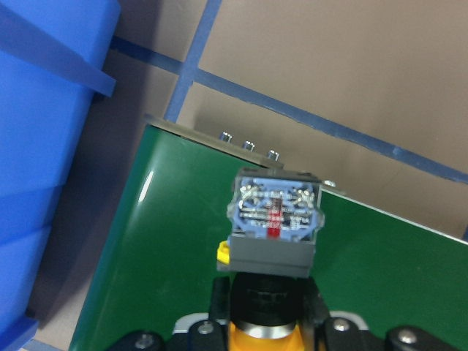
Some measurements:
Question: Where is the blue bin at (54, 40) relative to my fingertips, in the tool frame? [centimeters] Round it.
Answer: left 10 centimeters, up 12 centimeters and forward 1 centimeter

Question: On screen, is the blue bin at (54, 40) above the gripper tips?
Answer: yes

